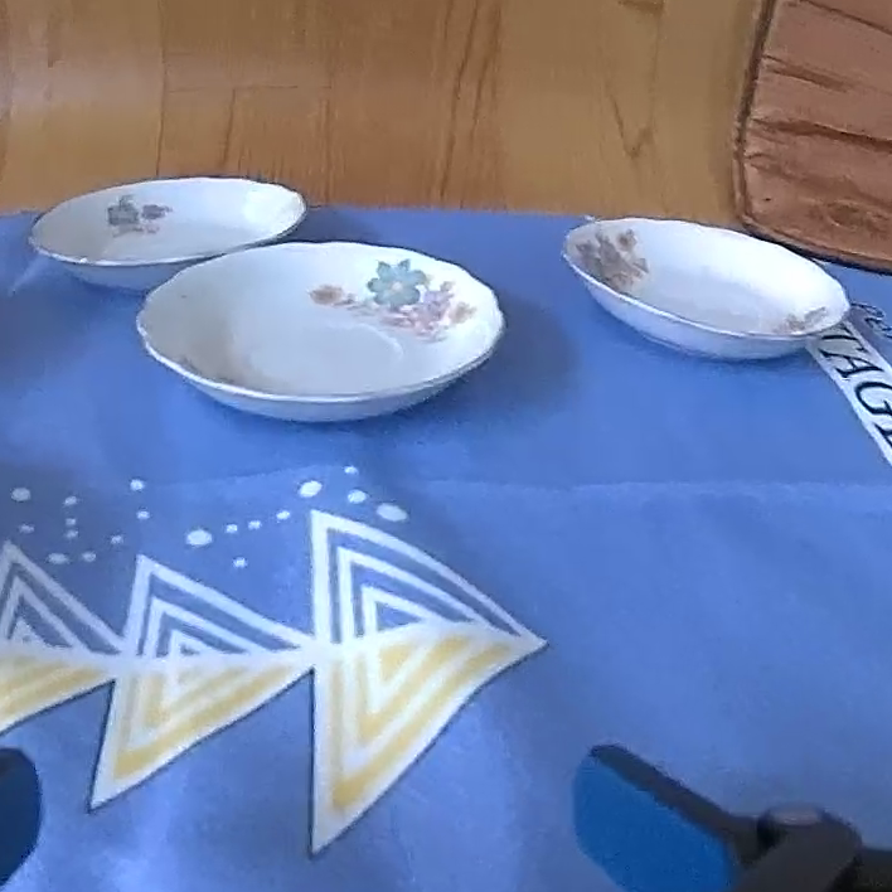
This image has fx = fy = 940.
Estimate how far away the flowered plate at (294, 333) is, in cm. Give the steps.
True span ≈ 11.5 cm
Opposite edges: (140, 331), (500, 331)
Span in pixels = 500 − 140 = 360 px
Depth = focal length × true span ÷ span in pixels = 940 × 11.5 ÷ 360 = 30.0 cm
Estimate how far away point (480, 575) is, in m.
0.233
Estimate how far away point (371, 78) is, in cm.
45.4
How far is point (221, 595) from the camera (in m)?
0.231
